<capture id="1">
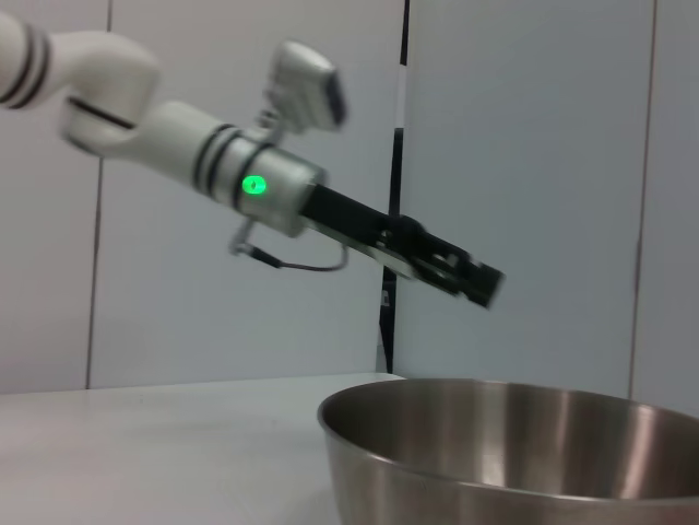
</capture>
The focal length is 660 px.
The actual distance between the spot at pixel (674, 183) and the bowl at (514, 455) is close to 0.348 m.
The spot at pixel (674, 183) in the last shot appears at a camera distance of 0.637 m.
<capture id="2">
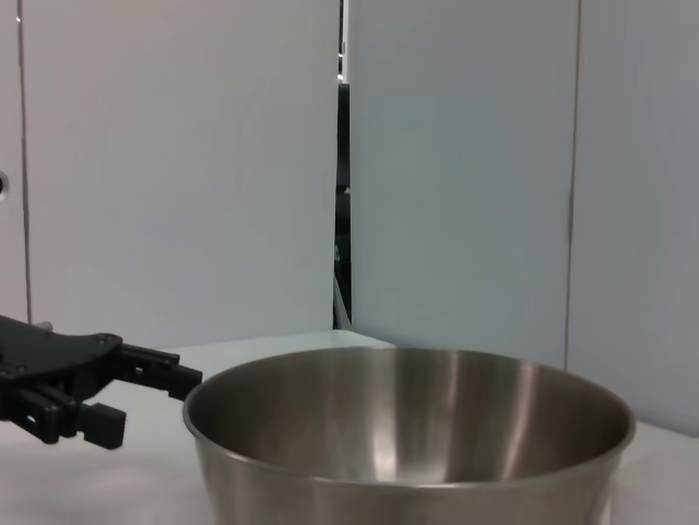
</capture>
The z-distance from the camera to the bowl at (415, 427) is 0.432 m.
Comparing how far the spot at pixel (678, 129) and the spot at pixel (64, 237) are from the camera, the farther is the spot at pixel (64, 237).
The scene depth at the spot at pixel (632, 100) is 0.592 m.
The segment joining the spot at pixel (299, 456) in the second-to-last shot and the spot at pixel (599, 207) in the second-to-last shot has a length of 0.406 m.
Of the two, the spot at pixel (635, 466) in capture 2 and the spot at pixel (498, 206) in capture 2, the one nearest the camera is the spot at pixel (635, 466) in capture 2.
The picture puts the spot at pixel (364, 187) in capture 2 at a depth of 0.962 m.
